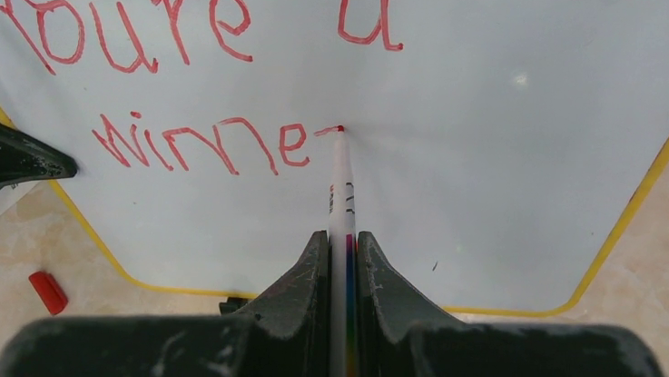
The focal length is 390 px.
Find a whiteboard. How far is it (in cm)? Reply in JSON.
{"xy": [506, 77], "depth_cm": 16.9}
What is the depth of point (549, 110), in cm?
17.7
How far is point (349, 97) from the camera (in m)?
0.184
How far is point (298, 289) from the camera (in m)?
0.088
